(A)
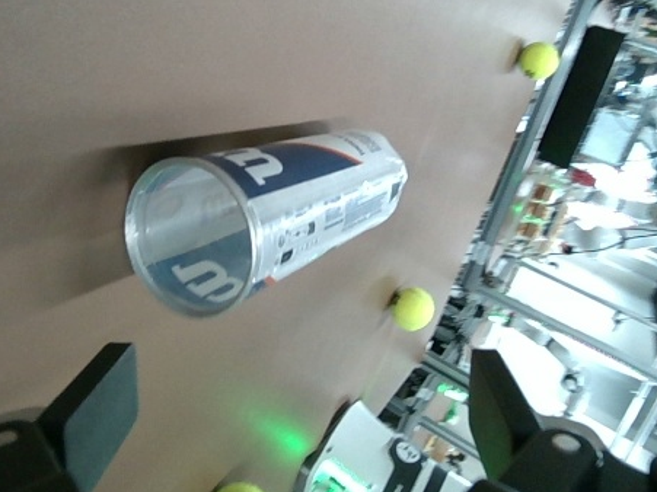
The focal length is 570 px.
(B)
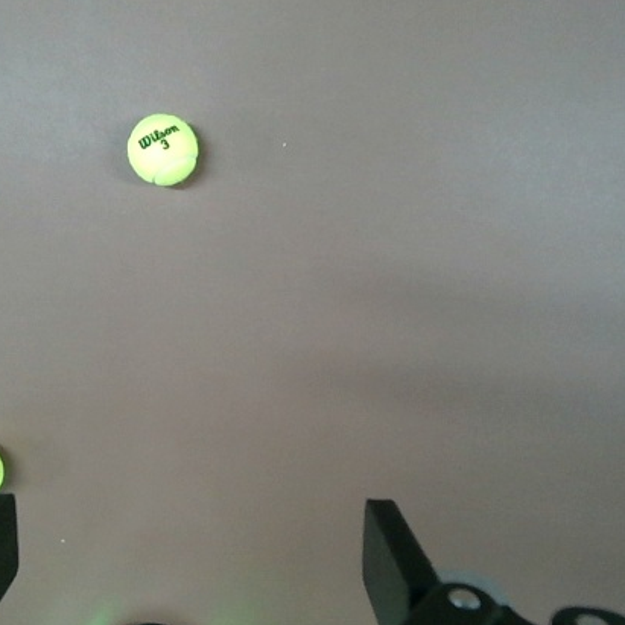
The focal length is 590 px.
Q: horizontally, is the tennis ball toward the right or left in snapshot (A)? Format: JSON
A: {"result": "right"}
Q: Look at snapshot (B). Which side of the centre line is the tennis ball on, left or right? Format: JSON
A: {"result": "left"}
